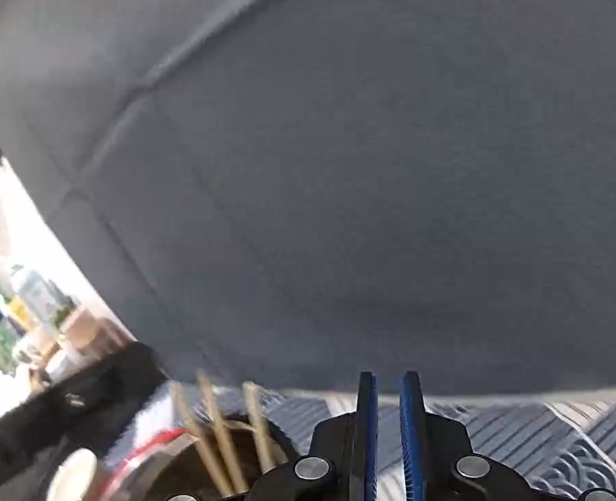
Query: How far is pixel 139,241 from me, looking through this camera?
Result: 15.2 in.
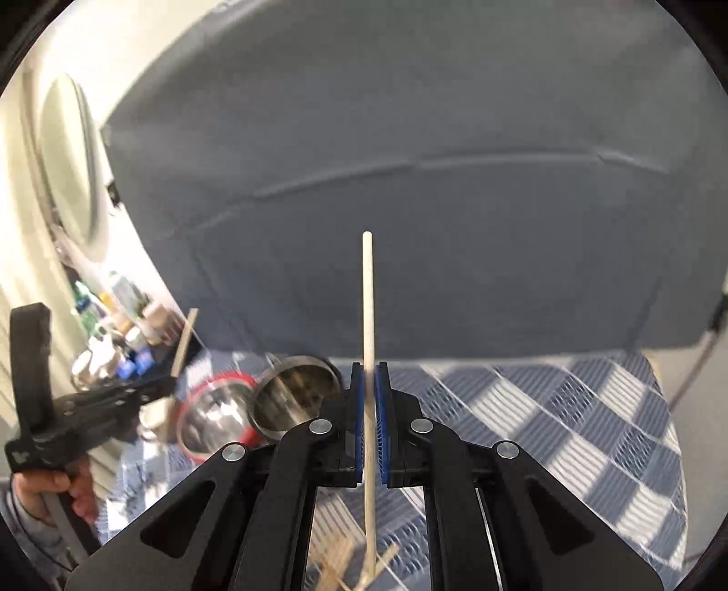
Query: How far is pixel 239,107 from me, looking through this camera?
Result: 10.3 in.
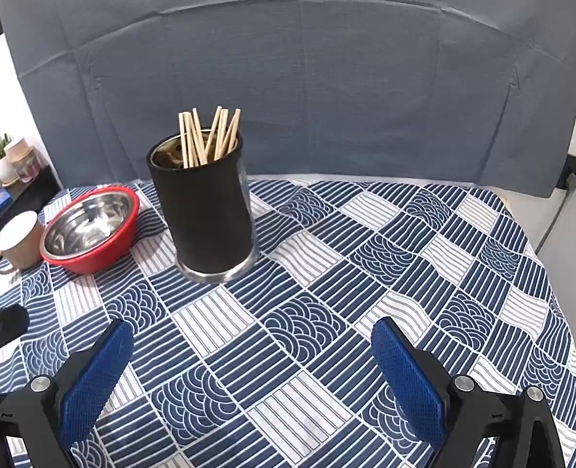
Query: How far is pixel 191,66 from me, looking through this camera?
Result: 15.3 in.
